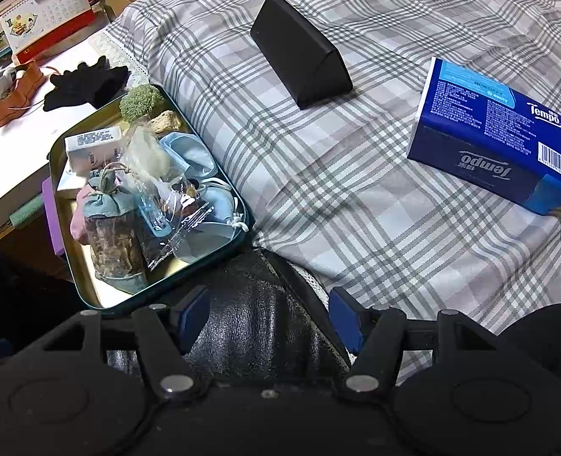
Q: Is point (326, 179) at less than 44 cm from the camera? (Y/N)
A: Y
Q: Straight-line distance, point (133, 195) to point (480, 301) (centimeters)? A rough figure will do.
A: 32 cm or so.
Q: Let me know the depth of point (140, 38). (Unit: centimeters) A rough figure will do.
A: Looks like 48 cm.
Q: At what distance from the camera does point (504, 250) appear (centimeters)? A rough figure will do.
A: Its depth is about 22 cm.
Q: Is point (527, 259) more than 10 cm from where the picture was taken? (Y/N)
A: Y
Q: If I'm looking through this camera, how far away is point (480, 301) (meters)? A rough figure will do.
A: Around 0.22 m.
